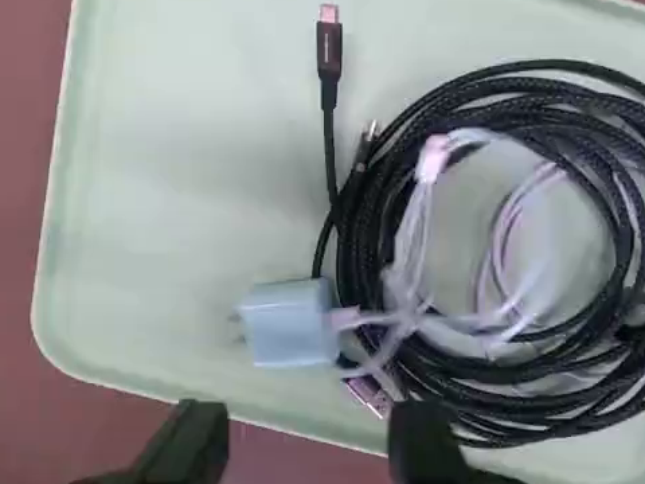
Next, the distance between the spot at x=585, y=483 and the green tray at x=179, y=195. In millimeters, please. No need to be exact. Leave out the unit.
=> 294
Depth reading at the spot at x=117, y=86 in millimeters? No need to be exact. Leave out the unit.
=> 271
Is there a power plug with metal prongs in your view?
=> Yes, there is a pale power plug with prongs in view.
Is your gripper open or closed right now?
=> My gripper is open, with a gap between its two fingers.
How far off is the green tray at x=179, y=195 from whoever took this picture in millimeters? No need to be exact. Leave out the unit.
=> 282
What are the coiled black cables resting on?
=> A pale green tray
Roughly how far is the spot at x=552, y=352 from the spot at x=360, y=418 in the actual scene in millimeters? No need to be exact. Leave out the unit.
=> 116
